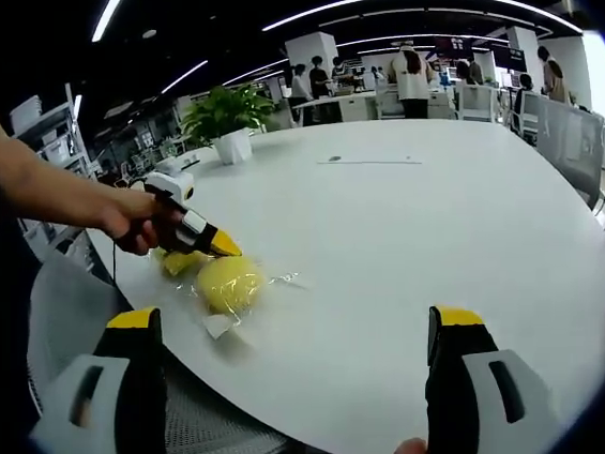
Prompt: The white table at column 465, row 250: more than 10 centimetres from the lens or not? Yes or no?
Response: yes

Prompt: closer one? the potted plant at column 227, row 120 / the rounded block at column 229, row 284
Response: rounded block

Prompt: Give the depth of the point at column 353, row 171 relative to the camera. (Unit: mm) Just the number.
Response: 525

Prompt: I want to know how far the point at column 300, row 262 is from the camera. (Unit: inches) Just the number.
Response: 12

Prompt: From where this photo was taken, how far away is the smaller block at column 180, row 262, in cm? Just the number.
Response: 34

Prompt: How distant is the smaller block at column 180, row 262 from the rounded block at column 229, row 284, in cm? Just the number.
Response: 15

